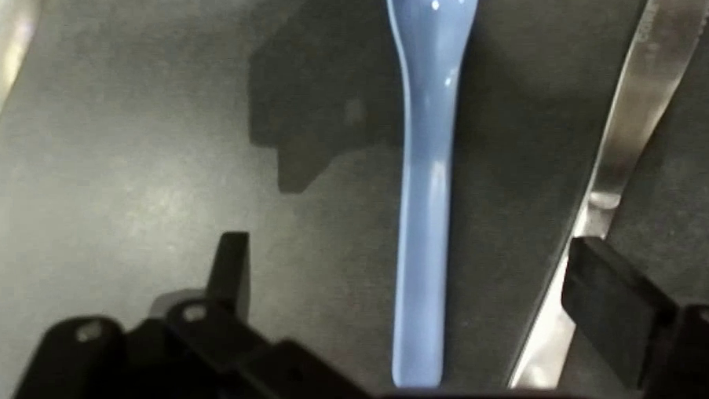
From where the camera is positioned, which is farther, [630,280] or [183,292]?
[183,292]

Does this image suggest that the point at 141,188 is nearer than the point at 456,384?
Yes

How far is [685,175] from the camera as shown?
0.637ft

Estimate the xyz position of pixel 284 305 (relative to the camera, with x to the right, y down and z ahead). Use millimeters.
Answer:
(-25, 38, 206)

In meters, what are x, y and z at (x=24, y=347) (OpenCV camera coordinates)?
(-0.124, 0.056, 0.208)

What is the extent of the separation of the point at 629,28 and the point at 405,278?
0.336 ft

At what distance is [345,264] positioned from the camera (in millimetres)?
202

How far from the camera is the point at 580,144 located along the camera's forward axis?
0.623 feet

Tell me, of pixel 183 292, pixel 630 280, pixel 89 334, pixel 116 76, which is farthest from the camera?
pixel 183 292

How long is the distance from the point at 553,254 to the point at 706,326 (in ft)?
0.27

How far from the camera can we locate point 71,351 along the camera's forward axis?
0.10 m

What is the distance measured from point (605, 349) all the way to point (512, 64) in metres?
0.09

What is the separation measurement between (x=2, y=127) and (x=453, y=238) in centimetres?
15.4

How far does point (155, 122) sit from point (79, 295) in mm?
72

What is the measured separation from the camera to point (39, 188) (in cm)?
18.8

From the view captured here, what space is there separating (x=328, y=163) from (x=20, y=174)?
104 mm

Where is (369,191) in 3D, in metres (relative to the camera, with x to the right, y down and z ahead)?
(0.005, -0.003, 0.193)

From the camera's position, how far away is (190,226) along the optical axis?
0.640 ft

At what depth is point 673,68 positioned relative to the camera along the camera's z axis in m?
0.18

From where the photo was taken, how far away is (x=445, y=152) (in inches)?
7.19

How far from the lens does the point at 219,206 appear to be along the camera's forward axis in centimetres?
19.3

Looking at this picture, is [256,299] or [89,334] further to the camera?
[256,299]

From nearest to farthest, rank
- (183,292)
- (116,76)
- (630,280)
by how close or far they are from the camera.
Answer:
(630,280) → (116,76) → (183,292)
